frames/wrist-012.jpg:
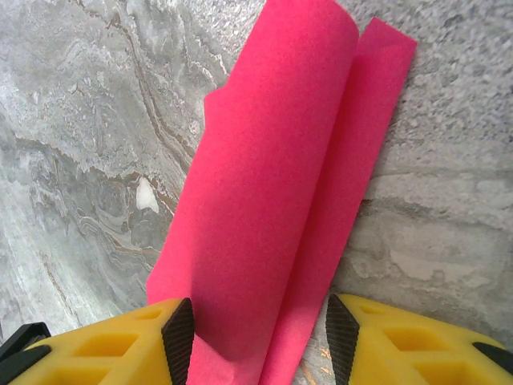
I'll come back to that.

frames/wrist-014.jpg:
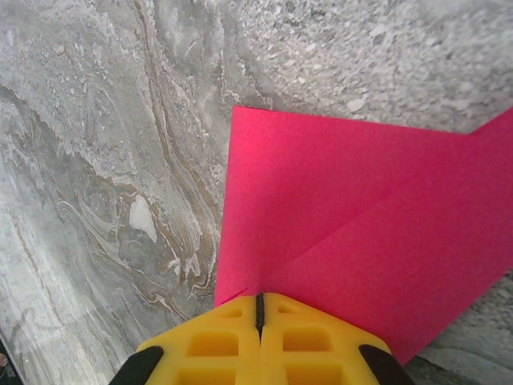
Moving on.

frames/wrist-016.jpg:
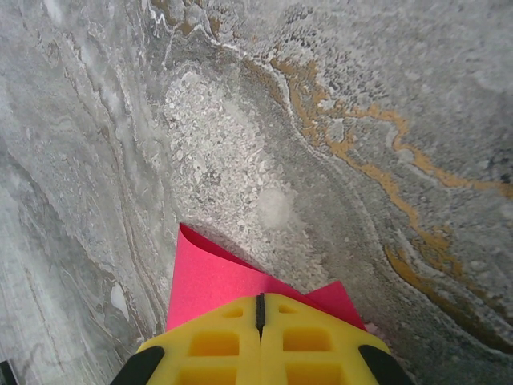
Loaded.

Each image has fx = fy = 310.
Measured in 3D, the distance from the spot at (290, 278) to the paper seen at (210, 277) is 3.4 centimetres.
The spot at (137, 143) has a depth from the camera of 14.0 centimetres.
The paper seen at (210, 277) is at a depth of 11.1 centimetres.
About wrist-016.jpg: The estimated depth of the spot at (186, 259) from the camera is 12.0 centimetres.
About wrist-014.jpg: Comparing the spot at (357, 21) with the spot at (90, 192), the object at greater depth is the spot at (90, 192).
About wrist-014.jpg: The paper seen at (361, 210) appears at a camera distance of 7.0 centimetres.
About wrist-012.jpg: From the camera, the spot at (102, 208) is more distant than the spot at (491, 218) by 13.1 centimetres.
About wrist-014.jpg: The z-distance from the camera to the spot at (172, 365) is 5.7 centimetres.
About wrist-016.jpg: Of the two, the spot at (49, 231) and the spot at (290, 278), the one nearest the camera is the spot at (290, 278).
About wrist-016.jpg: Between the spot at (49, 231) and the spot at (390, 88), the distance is 27.4 centimetres.
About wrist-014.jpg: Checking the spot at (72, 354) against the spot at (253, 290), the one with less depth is the spot at (253, 290).
